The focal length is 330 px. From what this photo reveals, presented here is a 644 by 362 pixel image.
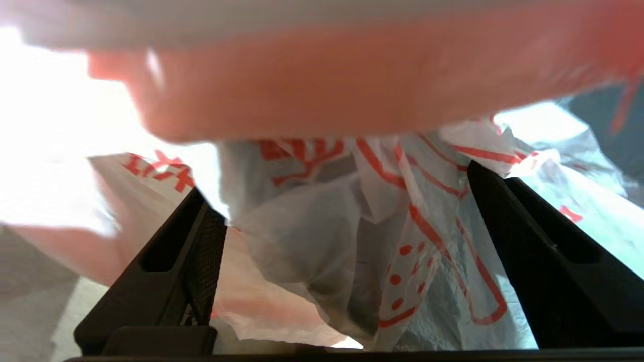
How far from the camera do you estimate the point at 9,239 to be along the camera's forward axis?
397 mm

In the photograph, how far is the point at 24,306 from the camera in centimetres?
44.5

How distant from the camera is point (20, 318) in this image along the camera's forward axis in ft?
1.488

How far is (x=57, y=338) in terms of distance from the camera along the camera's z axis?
474mm

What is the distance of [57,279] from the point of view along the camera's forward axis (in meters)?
0.426

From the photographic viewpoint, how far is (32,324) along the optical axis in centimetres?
46.0

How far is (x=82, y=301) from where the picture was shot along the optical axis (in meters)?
0.446

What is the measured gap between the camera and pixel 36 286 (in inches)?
16.90

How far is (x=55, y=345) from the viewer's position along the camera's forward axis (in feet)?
1.580
